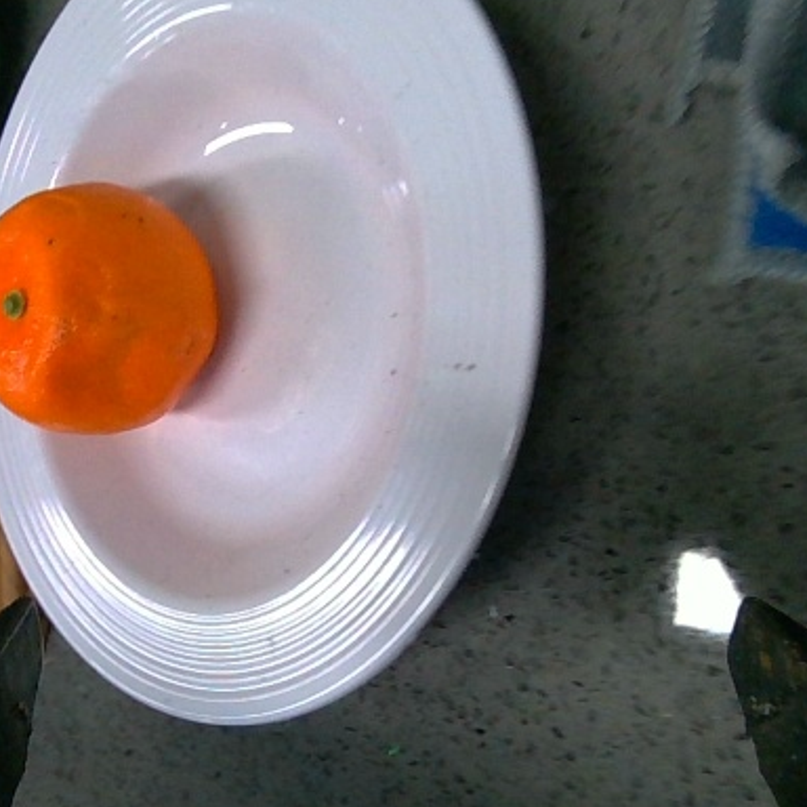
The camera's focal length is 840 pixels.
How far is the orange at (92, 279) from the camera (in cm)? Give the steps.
True span ≈ 7.1 cm
Edge pixels: (92, 183), (92, 431)
Apparent span = 431 - 183 = 248 px
Depth = focal length · true span / apparent span = 840 · 7.1 / 248 = 24.0 cm
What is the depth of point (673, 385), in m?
0.176
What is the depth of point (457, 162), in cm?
17.7
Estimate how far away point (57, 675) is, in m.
0.340
